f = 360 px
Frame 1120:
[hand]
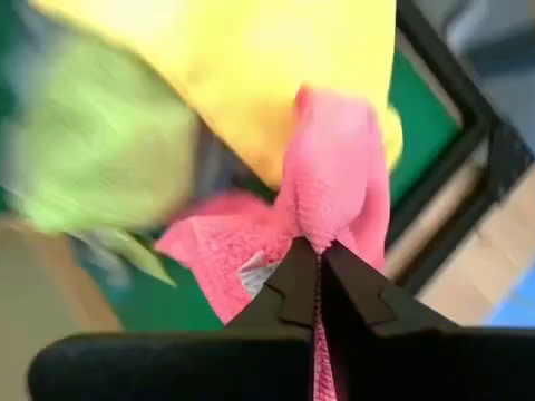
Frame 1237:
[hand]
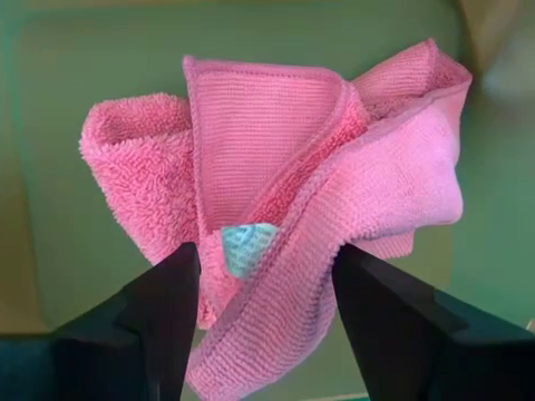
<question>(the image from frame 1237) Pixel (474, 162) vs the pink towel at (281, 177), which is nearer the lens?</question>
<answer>The pink towel at (281, 177)</answer>
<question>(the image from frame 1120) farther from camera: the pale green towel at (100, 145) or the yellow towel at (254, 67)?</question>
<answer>The yellow towel</answer>
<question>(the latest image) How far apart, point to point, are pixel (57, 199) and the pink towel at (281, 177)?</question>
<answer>Approx. 11.9 cm</answer>
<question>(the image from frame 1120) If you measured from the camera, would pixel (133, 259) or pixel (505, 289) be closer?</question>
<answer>Pixel (133, 259)</answer>
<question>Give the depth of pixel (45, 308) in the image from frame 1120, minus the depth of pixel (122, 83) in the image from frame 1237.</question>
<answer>4.7 cm</answer>
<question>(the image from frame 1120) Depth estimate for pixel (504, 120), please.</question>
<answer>Approx. 32.9 cm</answer>
